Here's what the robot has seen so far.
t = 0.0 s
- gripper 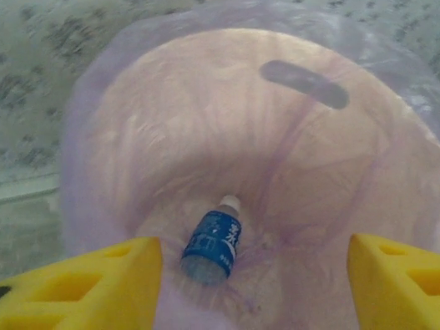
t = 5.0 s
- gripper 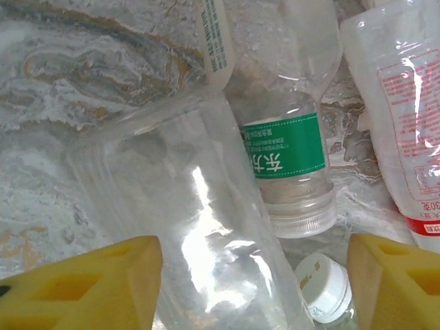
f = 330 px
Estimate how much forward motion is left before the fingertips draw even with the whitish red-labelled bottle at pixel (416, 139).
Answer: Still 9.6 centimetres.
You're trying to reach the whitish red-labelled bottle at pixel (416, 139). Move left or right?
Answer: For the whitish red-labelled bottle at pixel (416, 139), it's right.
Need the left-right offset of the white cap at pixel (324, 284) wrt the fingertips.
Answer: Best guess: 3.5 centimetres to the right.
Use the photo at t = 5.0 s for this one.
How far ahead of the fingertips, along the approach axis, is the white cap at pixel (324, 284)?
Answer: Looks like 4.3 centimetres.
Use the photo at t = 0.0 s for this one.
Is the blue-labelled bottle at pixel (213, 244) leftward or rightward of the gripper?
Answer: It's left for the blue-labelled bottle at pixel (213, 244).
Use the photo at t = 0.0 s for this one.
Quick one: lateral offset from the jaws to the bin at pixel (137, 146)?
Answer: 9.3 centimetres to the left.
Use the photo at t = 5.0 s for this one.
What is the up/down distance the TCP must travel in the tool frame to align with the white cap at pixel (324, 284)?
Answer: Offset is 6.6 centimetres down.
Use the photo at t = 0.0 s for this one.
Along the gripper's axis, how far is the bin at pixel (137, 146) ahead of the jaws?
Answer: 16.3 centimetres more.
